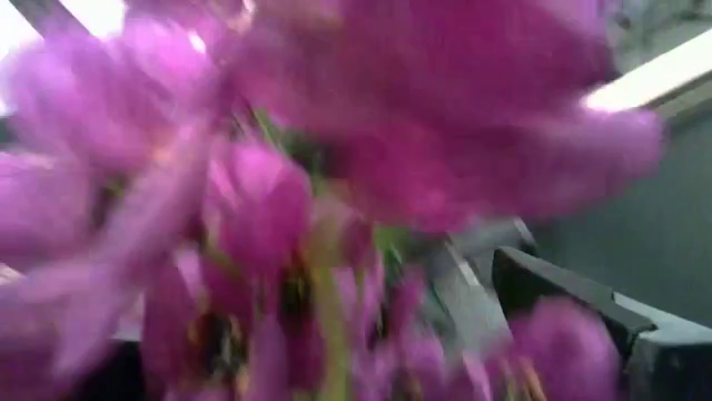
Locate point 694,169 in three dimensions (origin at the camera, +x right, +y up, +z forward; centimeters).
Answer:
(37.0, 3.4, 39.7)

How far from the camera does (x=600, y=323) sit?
66 millimetres

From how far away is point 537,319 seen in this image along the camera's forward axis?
0.278 ft

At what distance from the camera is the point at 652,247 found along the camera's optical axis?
1.159ft

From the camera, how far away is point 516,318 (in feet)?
0.305

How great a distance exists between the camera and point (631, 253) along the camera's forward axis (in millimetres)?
361

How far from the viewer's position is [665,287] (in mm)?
317

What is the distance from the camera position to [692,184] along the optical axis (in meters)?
0.384

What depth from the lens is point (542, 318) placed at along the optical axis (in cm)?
8.3

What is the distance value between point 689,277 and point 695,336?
13.82 inches

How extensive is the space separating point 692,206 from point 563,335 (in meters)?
0.413

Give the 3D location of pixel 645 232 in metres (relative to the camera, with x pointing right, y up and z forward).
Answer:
(0.295, -0.033, 0.370)

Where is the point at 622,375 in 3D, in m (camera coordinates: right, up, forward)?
(0.045, -0.030, 0.062)

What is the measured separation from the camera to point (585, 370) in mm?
70
